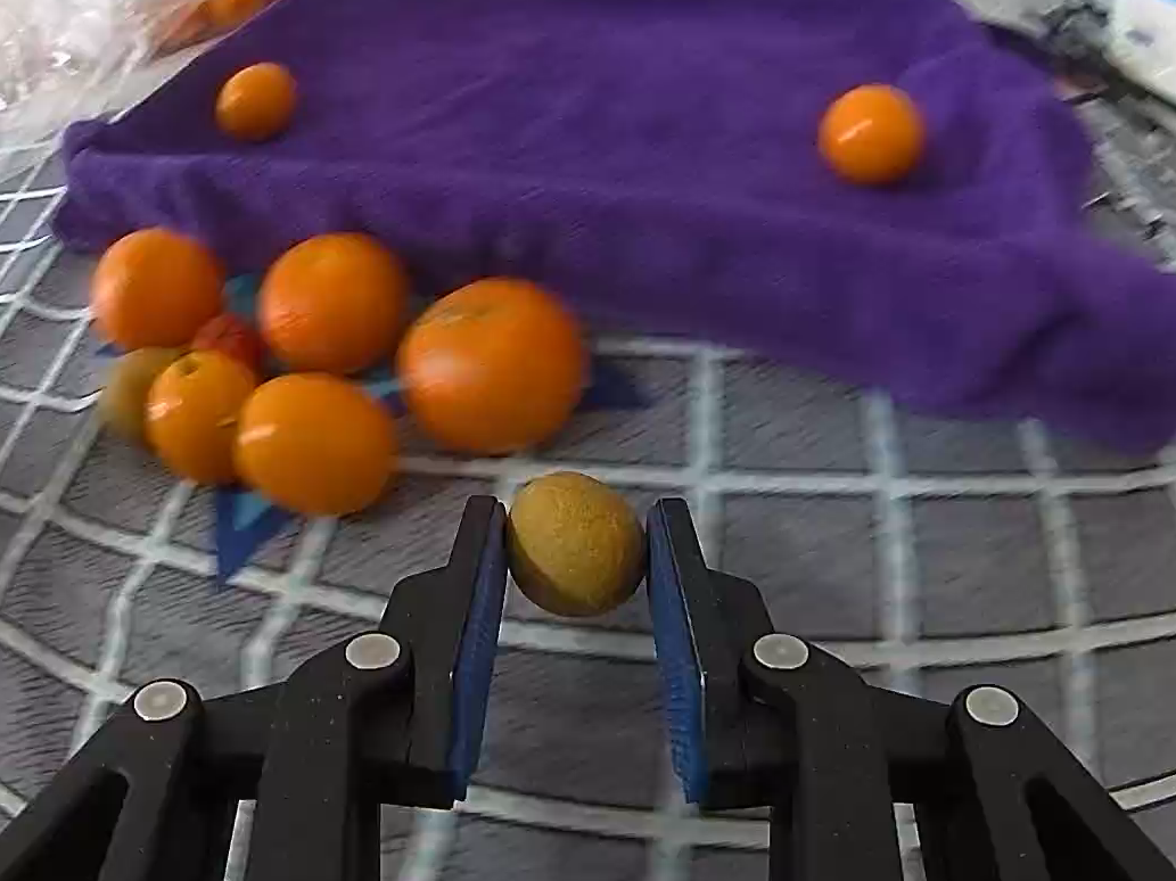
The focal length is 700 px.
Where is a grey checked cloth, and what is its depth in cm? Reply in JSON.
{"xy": [962, 590], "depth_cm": 12.5}
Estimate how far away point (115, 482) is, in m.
0.158
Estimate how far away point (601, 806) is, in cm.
10.5
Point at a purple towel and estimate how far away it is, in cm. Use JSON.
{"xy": [621, 157], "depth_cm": 23.2}
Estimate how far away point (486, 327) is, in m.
0.149
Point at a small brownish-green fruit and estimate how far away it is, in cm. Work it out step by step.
Pixel: (575, 542)
Edges: (577, 472), (577, 617)
Size in pixels = 617 - 472 = 145 px
Physical size ≈ 2.4 cm
Depth = focal length × physical size / size in pixels = 700 × 2.4 / 145 = 11.6 cm
